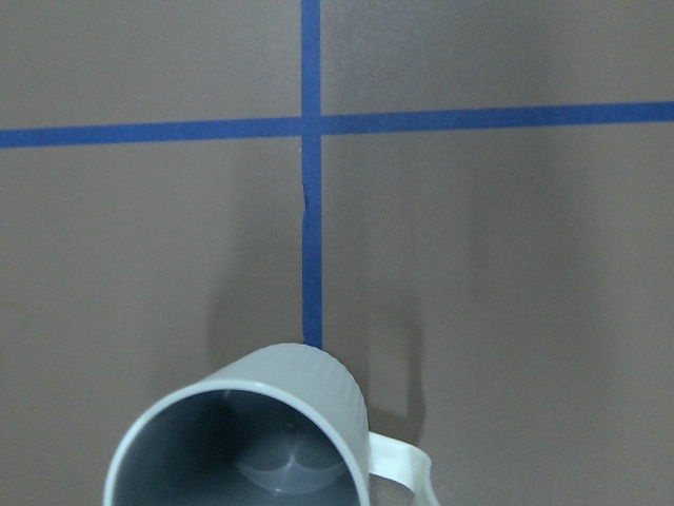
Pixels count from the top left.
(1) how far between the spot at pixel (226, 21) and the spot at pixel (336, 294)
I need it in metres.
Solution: 0.155 metres
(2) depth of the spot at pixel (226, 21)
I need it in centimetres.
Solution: 25.7 centimetres
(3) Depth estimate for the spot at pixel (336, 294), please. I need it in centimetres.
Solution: 24.9 centimetres
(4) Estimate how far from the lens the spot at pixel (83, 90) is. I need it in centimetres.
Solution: 26.3 centimetres
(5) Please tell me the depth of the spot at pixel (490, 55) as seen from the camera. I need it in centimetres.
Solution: 24.5 centimetres
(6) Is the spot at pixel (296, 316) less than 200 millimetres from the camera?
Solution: Nope
